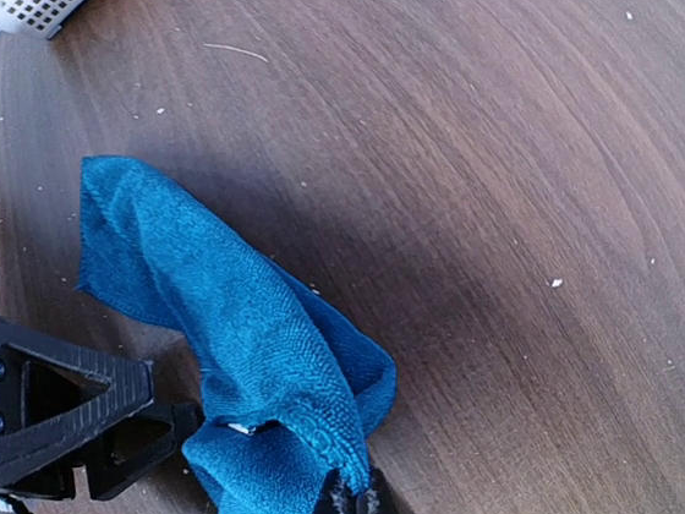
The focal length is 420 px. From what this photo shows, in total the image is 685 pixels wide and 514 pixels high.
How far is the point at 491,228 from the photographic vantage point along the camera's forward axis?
18.3 centimetres

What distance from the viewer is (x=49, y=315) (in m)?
0.24

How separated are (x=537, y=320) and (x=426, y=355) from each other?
0.175 feet

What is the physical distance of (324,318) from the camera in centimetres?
17.6

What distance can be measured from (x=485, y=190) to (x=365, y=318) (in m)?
0.08

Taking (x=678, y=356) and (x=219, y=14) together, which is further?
(x=219, y=14)

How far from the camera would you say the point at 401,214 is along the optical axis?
7.62 inches

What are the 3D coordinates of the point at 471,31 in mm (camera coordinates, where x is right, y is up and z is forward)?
(72, 128, 203)

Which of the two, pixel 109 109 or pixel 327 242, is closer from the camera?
pixel 327 242

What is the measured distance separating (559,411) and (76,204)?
31.4cm

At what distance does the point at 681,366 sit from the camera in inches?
5.84

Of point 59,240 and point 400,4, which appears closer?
point 400,4

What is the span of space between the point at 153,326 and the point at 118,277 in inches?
1.39

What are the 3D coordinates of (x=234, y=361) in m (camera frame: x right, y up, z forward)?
(-0.043, -0.041, 0.156)

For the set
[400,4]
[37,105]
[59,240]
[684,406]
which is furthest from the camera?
[37,105]

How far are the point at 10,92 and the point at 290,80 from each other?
0.33m

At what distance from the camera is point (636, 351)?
6.14 inches

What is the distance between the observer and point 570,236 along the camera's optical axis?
17.3 cm

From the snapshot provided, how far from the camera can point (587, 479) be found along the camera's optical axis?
0.15m

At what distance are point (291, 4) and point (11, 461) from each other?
0.28 meters

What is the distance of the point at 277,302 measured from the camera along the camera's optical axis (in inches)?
5.80

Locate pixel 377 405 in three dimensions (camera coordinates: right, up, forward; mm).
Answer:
(14, -59, 157)

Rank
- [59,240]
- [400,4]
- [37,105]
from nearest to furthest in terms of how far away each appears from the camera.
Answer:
[400,4] < [59,240] < [37,105]
